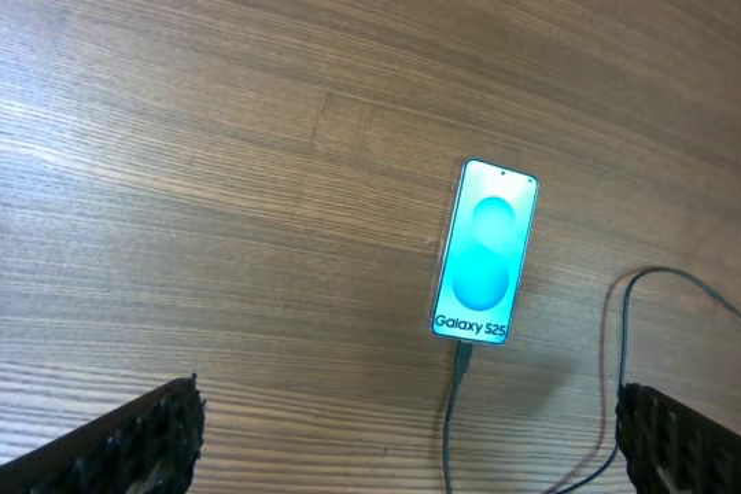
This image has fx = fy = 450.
Moving straight along its axis, the tool tip reaches the level of the phone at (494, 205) after 11in.
From the hand's current position, the phone is to the right.
